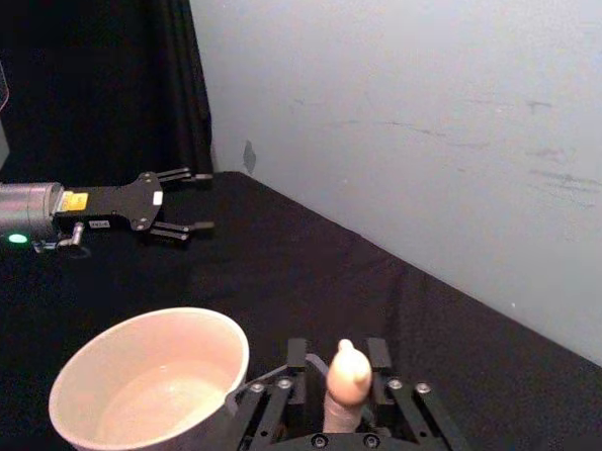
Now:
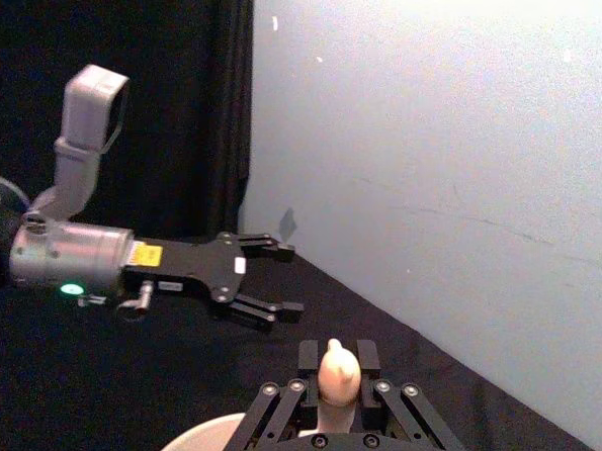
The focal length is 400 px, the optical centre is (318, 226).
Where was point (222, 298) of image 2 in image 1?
[140, 227]
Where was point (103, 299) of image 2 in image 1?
[54, 244]
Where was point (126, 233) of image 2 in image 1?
[52, 186]
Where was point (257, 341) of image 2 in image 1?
[211, 262]
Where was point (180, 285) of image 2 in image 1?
[107, 222]
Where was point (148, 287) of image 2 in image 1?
[79, 228]
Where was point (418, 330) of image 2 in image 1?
[361, 233]
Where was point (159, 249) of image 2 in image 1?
[85, 195]
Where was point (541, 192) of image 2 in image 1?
[430, 88]
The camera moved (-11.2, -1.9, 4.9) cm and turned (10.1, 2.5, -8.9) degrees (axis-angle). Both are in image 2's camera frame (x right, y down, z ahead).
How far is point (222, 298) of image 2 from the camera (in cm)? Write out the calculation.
Same point in image 1: (140, 227)
Lens distortion: small
Without the rotation = (140, 227) rotated by (-10.1, -2.5, 8.9) degrees = (113, 269)
Parallax in x = 113 − 222 = -109 px
Pixels from centre = 113 − 318 = -205 px
Depth = (focal length × move right − pixels from centre × move ahead) ÷ parallax = (400 × (-11.2) − (-205) × 4.9) ÷ (-109) = (-4480 − (-1004.5)) ÷ (-109) = -3475.5 ÷ (-109) = 31.9 cm
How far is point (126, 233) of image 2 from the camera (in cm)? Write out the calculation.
Same point in image 1: (52, 186)
Lens distortion: small
Without the rotation = (52, 186) rotated by (-10.1, -2.5, 8.9) degrees = (34, 213)
Parallax in x = 34 − 126 = -92 px
Pixels from centre = 34 − 318 = -284 px
Depth = (focal length × move right − pixels from centre × move ahead) ÷ parallax = (400 × (-11.2) − (-284) × 4.9) ÷ (-92) = (-4480 − (-1391.6)) ÷ (-92) = -3088.4 ÷ (-92) = 33.6 cm
